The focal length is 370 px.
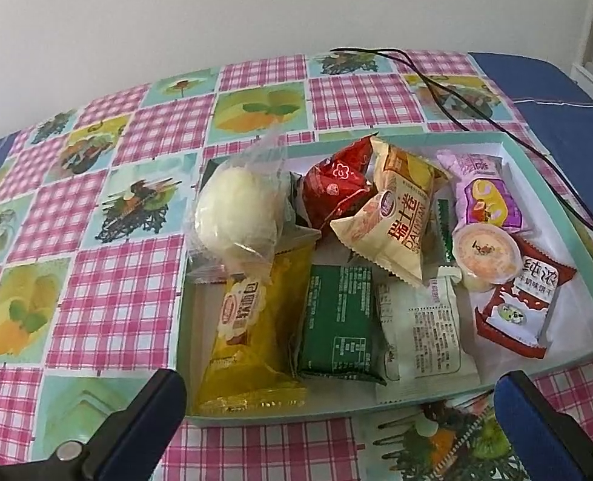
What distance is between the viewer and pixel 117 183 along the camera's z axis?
0.39 m

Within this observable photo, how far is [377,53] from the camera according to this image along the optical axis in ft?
1.65

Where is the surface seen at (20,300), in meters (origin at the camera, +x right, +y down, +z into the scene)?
(-0.285, 0.055, 0.302)

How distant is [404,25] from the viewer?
0.50 m

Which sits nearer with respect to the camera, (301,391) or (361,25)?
(301,391)

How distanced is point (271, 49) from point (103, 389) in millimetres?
509

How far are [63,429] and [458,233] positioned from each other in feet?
1.06

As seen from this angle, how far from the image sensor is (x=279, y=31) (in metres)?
0.51

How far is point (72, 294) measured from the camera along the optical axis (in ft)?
0.98

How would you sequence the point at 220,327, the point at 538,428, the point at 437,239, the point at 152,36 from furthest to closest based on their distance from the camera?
the point at 152,36 → the point at 437,239 → the point at 220,327 → the point at 538,428

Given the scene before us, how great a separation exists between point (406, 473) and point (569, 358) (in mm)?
138

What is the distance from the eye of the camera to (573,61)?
505 mm

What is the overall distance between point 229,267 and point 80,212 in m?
0.26

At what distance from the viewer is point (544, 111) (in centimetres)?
39.6

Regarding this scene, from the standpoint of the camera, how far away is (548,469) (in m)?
0.06

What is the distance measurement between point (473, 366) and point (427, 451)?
2.35 inches

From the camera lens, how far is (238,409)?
19.3cm

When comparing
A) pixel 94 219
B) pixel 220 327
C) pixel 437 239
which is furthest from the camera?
pixel 94 219

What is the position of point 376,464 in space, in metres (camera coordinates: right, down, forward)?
(0.043, 0.129, 0.183)

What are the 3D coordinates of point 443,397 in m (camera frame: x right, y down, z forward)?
(0.083, 0.090, 0.188)

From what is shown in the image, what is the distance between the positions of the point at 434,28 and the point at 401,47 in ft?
0.21

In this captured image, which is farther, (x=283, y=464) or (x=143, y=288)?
(x=143, y=288)

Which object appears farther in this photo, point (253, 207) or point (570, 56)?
point (570, 56)
